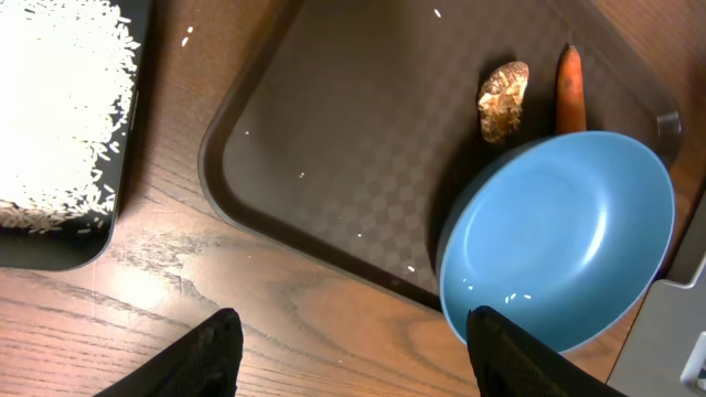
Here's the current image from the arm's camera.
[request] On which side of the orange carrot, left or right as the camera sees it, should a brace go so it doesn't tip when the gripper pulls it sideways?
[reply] Left
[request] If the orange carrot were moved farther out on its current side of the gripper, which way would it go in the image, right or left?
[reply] Right
